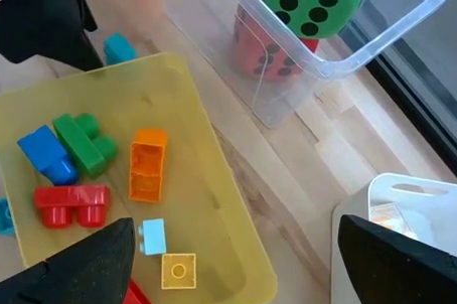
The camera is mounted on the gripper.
If this shot were displayed mirrored, like a selfie preview, is the orange block near (147,163) on the right or left of the blue block near (45,154)?
(a) right (b) left

(b)

Measured horizontally, which side edge of the photo is a shorter distance from the orange block near (147,163): right or left?
(a) right (b) left

(b)

Were the red block near (72,204) moved across to the gripper's other side, would it appear right of the gripper in the image?
(a) no (b) yes

(b)

If every pixel's x were replaced by width minus x, which side would the green block near (86,142) land on, left or right?
(a) right (b) left

(a)

